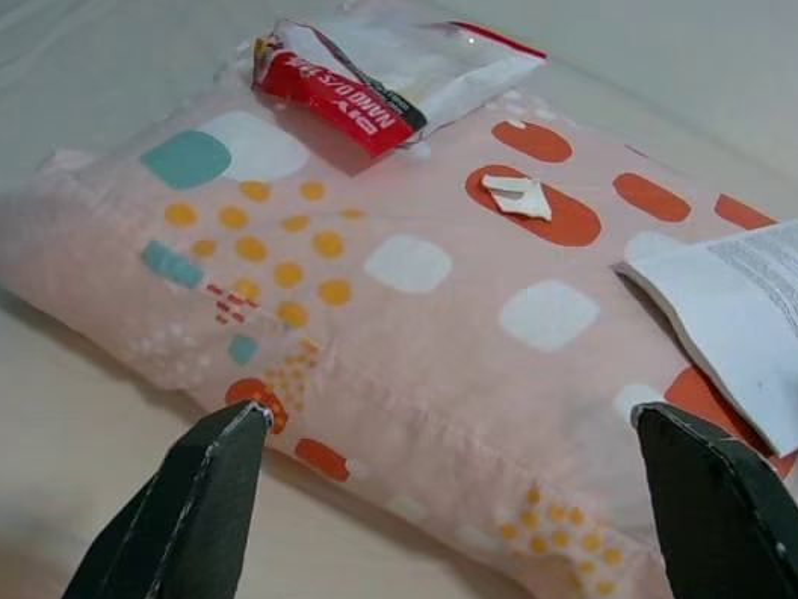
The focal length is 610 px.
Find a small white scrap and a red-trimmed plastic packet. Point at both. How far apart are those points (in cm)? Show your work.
Small white scrap: at (519, 195), depth ≈ 34.1 cm
Red-trimmed plastic packet: at (387, 74), depth ≈ 37.1 cm
Offset in the image plane ≈ 11.0 cm
Depth offset = 37.1 - 34.1 = 3.0 cm
Total distance = sqrt(offset in the image plane^2 + depth offset^2) = sqrt(11.0^2 + 3.0^2) = 11.4 cm
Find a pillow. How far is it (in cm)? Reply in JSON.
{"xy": [452, 354], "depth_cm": 29.1}
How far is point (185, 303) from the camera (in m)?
0.317
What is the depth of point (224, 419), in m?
0.096
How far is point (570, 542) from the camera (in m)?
0.267
